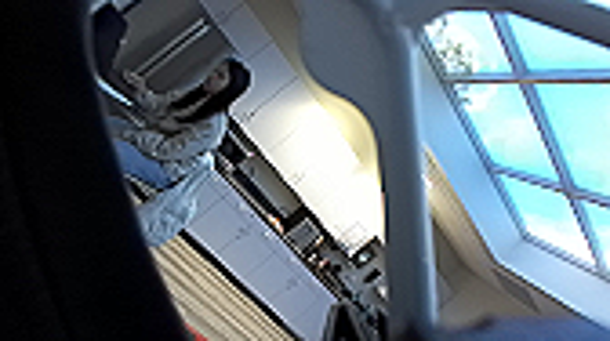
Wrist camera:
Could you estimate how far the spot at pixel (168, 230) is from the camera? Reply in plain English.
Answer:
The spot at pixel (168, 230) is at a depth of 205.6 cm.
